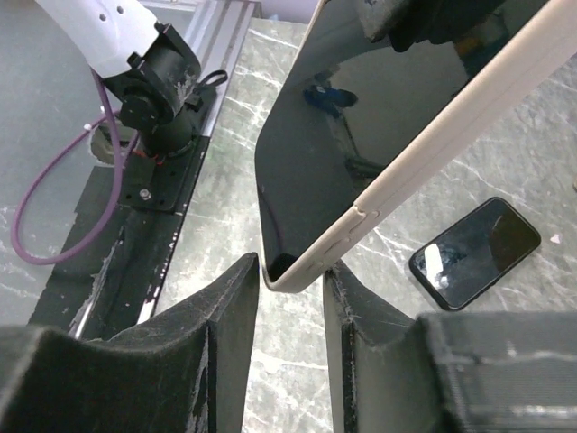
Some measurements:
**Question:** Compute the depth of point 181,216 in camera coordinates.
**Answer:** About 18 inches from the camera.

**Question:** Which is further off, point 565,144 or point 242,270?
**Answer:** That would be point 565,144.

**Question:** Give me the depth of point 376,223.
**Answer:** Around 4 inches.

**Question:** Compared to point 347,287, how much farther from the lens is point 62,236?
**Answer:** By about 13 inches.

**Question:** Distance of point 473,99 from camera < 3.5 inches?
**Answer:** Yes

